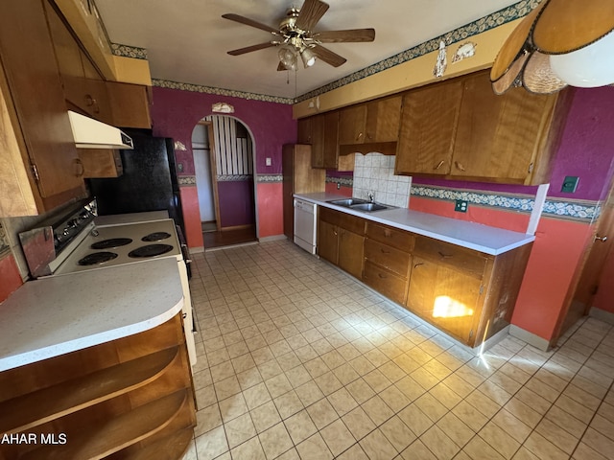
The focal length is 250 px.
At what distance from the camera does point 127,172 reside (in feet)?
8.44

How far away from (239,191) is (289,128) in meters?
1.67

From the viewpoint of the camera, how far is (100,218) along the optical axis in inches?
96.5

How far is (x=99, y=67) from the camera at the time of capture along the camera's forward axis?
5.86ft

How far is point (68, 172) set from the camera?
971 millimetres

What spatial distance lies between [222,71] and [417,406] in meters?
3.63

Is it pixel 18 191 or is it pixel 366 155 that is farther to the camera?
pixel 366 155

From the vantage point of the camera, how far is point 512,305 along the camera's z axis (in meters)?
2.04

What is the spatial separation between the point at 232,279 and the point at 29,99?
2531 mm

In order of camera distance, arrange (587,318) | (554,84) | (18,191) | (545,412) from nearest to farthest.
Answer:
(18,191)
(554,84)
(545,412)
(587,318)

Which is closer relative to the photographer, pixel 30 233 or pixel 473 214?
pixel 30 233

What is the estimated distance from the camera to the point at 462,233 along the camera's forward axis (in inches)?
76.3

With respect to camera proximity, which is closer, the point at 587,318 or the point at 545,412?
the point at 545,412

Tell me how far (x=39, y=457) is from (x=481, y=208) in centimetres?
299

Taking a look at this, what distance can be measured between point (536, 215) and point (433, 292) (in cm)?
96

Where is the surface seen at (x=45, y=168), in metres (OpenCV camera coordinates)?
(-0.85, -0.20, 0.79)

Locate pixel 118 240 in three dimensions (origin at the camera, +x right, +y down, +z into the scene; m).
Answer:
(-1.39, 0.07, 1.80)

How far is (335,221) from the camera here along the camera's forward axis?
10.3 ft

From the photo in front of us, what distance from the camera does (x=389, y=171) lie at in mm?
2973

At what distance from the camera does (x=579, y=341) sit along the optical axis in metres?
2.04

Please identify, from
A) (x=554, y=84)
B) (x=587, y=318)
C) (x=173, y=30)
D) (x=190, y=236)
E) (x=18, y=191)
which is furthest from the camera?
(x=190, y=236)

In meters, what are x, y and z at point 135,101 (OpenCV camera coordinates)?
(-1.49, -1.13, 2.14)

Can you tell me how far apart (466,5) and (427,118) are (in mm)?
759
